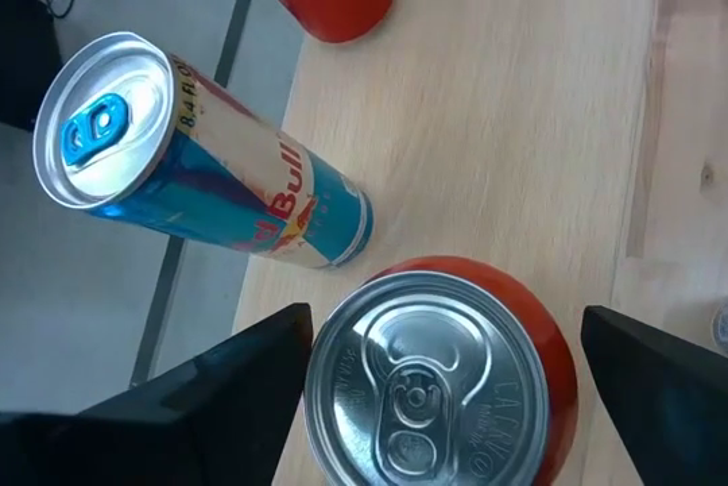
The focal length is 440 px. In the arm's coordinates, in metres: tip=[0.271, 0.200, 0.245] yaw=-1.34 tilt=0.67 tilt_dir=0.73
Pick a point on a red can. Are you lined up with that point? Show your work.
Red can: pixel (438, 378)
Going straight down, the gripper lands at: (448, 323)
Error right in the image ≈ 0.003 m
Error up in the image ≈ -0.012 m
Image right, in the arm's axes = (cos(yaw), sin(yaw)) = (cos(-1.34), sin(-1.34)) = (0.229, -0.973)
Image up, in the arm's axes = (-sin(yaw), cos(yaw)) = (0.973, 0.229)
Move = error right × image right + error up × image up = 0.003 × (0.229, -0.973) + (-0.012) × (0.973, 0.229) = (-0.011, -0.006) m
Target = tip + move = (0.271, 0.200) + (-0.011, -0.006) = (0.260, 0.194) m
Length of the move = √((-0.011)² + (-0.006)²) = 0.013 m
Lined up (within 0.02 m)? 0.013 < 0.02, so yes
